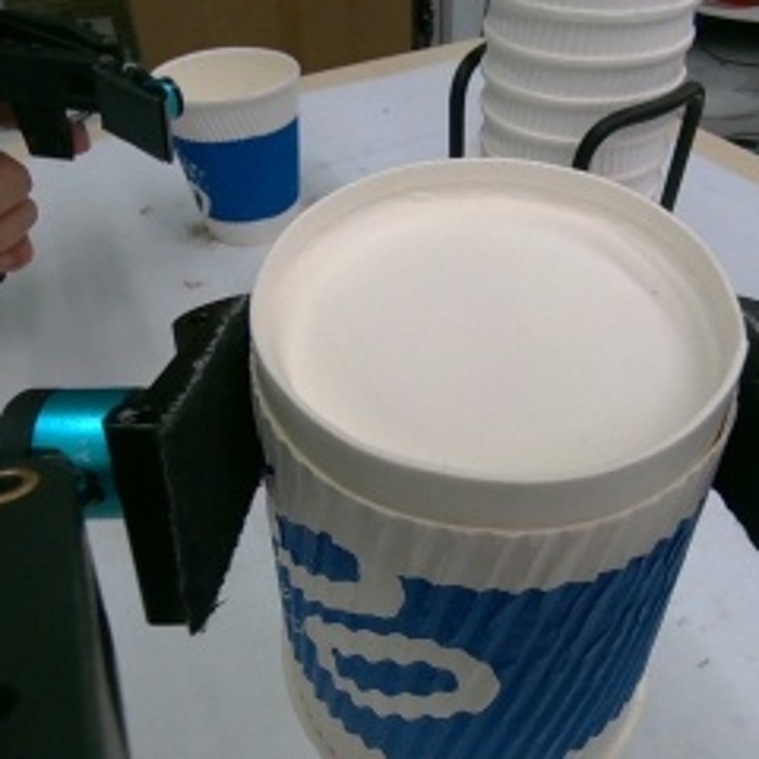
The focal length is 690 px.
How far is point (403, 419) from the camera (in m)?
0.077
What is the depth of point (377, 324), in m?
0.085
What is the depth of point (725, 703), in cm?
21.5
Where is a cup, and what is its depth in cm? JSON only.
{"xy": [235, 131], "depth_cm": 35.5}
